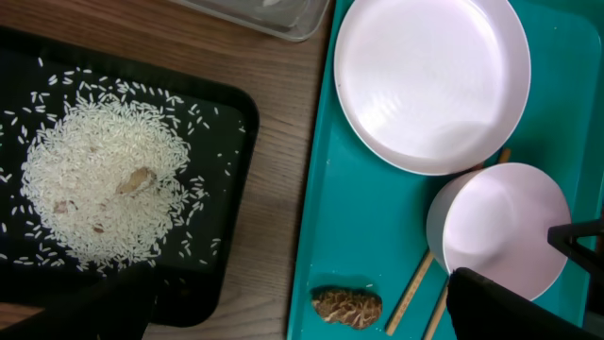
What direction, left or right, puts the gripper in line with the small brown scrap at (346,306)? Pretty sure it's right.
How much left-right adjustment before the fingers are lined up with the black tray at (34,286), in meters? Roughly 0.212 m left.
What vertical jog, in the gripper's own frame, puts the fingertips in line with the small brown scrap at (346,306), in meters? It's 0.146 m down.
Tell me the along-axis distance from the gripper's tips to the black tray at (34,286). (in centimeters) Around 10.4 cm to go.
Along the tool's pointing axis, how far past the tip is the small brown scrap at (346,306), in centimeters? Approximately 11.3 cm.
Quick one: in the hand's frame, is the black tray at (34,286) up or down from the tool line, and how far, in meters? Go 0.116 m down.
